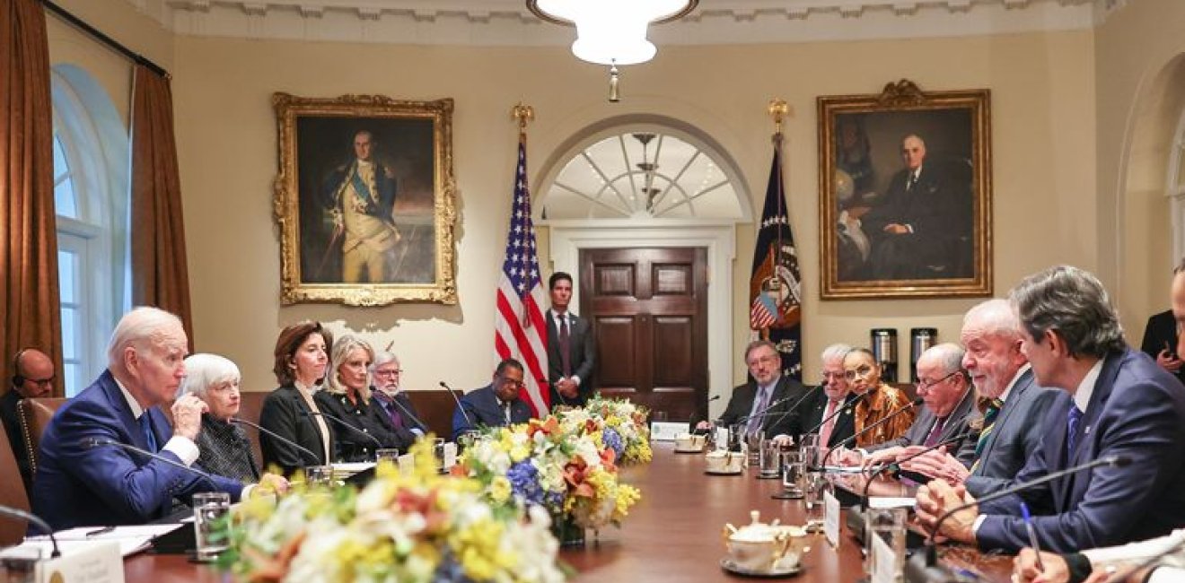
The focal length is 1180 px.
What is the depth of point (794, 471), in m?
3.654
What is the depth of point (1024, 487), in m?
2.004
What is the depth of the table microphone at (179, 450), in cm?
308.2
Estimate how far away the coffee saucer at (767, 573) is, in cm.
227.7
